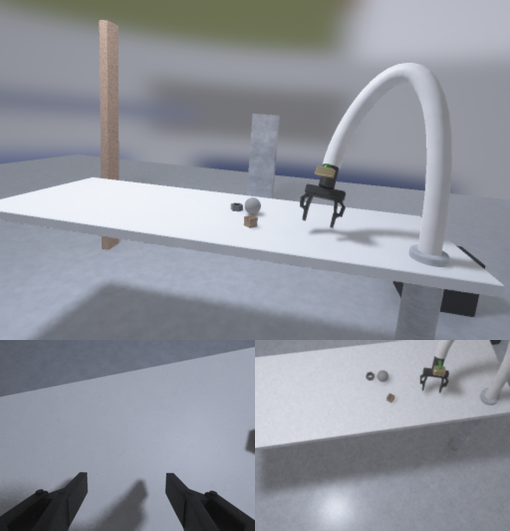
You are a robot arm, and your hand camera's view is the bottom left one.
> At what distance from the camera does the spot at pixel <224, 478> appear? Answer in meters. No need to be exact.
0.17
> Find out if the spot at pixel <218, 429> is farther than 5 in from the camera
yes
